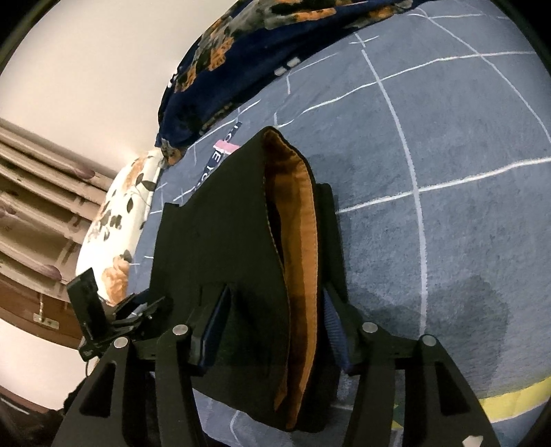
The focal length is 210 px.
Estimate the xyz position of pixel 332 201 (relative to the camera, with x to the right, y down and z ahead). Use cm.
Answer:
(3.8, -2.1, 13.5)

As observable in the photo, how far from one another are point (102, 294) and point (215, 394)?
684mm

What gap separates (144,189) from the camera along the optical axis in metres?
0.600

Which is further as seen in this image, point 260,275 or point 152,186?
point 152,186

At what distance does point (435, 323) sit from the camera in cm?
7.5

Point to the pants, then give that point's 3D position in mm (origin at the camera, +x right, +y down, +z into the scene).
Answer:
[234,241], at (-27, 5, 139)

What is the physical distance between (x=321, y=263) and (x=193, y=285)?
0.440 ft

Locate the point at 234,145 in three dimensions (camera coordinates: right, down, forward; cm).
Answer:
(-5.8, -12.7, 28.5)

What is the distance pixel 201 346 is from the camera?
0.222 feet

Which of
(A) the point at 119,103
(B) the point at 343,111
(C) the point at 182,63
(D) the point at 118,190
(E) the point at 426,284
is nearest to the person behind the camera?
(E) the point at 426,284

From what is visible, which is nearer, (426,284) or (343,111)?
(426,284)

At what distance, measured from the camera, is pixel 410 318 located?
86mm

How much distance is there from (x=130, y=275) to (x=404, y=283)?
2.120 ft

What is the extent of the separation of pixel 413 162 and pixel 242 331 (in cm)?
15.1

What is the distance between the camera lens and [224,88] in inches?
12.10

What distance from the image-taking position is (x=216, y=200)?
6.19 inches

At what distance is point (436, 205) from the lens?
0.301 feet

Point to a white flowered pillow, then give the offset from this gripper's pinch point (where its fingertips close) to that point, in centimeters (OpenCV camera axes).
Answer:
[117, 224], offset (-54.1, -7.0, 45.5)

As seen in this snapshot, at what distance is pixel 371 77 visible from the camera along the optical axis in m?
0.147
